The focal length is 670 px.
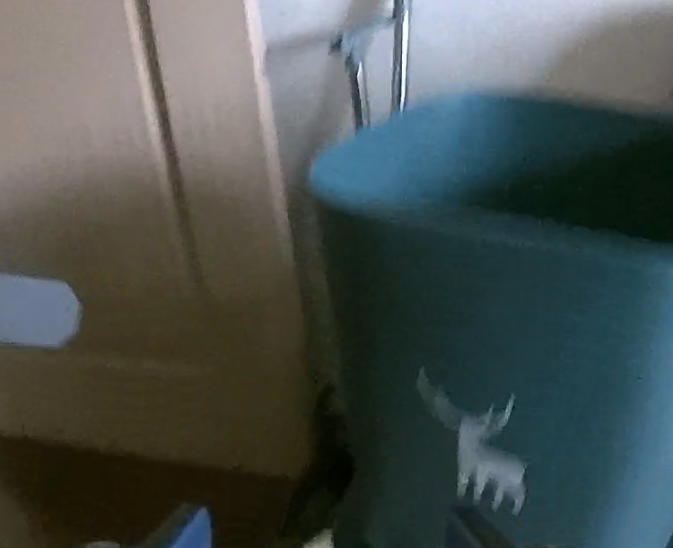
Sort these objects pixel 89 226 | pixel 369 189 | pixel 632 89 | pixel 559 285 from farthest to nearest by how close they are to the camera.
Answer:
pixel 89 226, pixel 632 89, pixel 369 189, pixel 559 285

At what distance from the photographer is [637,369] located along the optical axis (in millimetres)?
239

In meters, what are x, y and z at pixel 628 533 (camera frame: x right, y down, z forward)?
(0.150, 0.127, 0.295)

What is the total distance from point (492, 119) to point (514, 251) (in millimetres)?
229

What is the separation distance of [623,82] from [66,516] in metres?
1.045

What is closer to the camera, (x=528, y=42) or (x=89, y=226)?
(x=528, y=42)

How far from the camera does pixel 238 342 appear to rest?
3.096 feet

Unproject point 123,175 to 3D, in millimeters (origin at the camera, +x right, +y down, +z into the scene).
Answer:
(-284, -137, 856)

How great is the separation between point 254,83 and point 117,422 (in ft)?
2.213

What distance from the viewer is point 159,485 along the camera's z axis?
3.487 feet

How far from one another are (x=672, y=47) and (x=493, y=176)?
31.1cm

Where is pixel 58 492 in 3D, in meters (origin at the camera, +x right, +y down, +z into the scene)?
(-0.496, 0.375, 1.058)

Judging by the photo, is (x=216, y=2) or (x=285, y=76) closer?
(x=216, y=2)

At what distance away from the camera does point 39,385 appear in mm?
1124

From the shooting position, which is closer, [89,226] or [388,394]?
[388,394]

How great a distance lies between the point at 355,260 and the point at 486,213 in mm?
217

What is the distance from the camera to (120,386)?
1.065 m

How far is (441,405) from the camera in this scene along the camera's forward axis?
29.7 cm

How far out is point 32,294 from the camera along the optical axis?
175mm

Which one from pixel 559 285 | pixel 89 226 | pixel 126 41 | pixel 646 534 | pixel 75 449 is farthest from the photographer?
pixel 75 449

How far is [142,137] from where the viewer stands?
32.25 inches

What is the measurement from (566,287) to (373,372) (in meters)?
0.113

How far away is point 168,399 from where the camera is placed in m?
1.049
